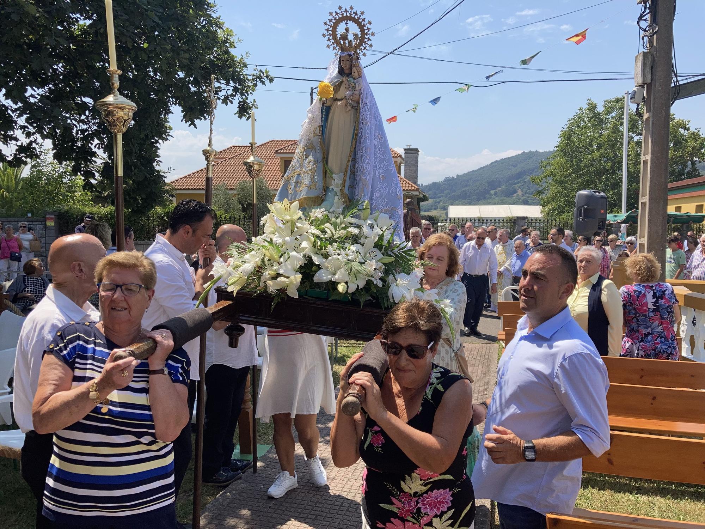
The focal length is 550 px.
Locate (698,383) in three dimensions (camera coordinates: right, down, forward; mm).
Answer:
(3123, 1072, 4926)

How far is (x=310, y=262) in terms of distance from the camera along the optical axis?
262cm

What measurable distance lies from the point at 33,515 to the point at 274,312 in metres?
2.83

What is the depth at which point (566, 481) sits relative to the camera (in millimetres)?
2449

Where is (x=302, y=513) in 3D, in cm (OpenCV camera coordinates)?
(-36, 180, 396)

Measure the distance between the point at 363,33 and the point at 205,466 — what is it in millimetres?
3648

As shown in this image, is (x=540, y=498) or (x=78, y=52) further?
(x=78, y=52)

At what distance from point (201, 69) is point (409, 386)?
1424 cm

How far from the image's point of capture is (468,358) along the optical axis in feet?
28.9

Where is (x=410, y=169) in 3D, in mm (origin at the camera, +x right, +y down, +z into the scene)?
(4284, -6993, 40281)

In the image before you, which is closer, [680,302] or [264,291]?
[264,291]

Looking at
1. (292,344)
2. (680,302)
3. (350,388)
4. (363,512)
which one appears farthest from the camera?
(680,302)

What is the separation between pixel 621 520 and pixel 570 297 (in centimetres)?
341

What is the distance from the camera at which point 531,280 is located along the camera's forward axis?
267cm

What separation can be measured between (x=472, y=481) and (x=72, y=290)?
2268 millimetres

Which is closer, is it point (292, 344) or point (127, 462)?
point (127, 462)

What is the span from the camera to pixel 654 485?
4.72 meters

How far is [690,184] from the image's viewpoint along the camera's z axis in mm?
35531

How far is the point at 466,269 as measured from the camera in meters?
11.3

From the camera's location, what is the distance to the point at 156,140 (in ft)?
48.6

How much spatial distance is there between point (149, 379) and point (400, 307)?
1.03 meters

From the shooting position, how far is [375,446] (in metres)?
2.20

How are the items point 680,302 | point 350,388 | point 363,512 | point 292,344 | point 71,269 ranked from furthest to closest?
point 680,302 → point 292,344 → point 71,269 → point 363,512 → point 350,388
